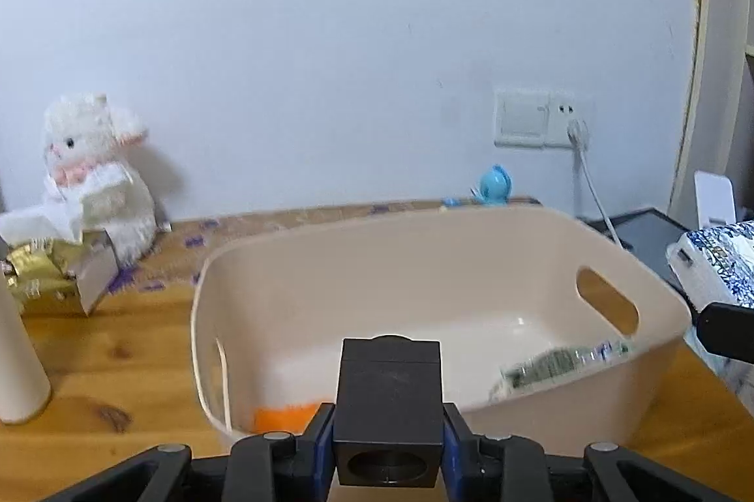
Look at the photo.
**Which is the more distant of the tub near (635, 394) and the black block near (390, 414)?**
The tub

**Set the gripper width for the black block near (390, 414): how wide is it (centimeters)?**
3.1 centimeters

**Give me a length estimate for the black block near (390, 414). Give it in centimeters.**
4.6 centimeters

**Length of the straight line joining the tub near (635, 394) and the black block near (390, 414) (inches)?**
7.8 inches

